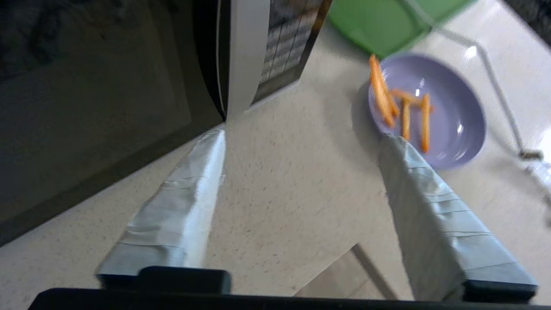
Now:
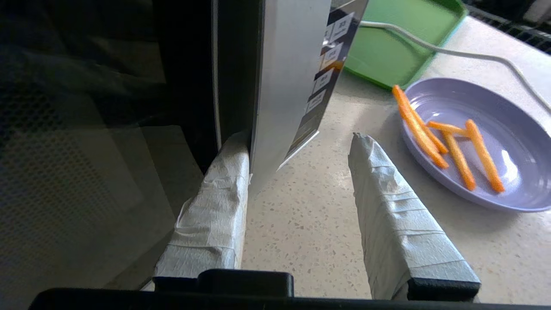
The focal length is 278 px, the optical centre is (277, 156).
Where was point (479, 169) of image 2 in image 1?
[418, 132]
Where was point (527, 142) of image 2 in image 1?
[468, 120]
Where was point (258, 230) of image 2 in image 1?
[248, 136]
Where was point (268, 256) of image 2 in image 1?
[250, 151]
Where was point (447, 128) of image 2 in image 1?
[407, 97]
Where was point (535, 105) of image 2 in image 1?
[500, 92]
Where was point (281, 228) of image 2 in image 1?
[262, 138]
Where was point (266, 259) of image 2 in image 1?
[248, 153]
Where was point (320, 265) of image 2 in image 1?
[280, 163]
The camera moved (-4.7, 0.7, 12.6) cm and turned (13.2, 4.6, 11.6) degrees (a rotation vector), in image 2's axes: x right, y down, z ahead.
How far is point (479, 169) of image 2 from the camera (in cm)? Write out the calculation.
Match in image 1: (418, 132)
Lens distortion: small
Corrected for the turn = (418, 132) rotated by (-13.2, -4.6, -11.6) degrees = (390, 171)
Disparity in x = 390 - 479 = -89 px
Pixels from centre = 390 - 277 = 113 px
Depth = (focal length * move right - pixels from centre * move ahead) / disparity = (278 * (-4.7) - 113 * 12.6) / (-89) = (-1306.6 - 1423.8) / (-89) = -2730.4 / (-89) = 30.7 cm
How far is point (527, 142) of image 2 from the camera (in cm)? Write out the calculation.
Match in image 1: (468, 120)
Lens distortion: small
Corrected for the turn = (468, 120) rotated by (-13.2, -4.6, -11.6) degrees = (430, 151)
Disparity in x = 430 - 527 = -97 px
Pixels from centre = 430 - 277 = 153 px
Depth = (focal length * move right - pixels from centre * move ahead) / disparity = (278 * (-4.7) - 153 * 12.6) / (-97) = (-1306.6 - 1927.8) / (-97) = -3234.4 / (-97) = 33.3 cm
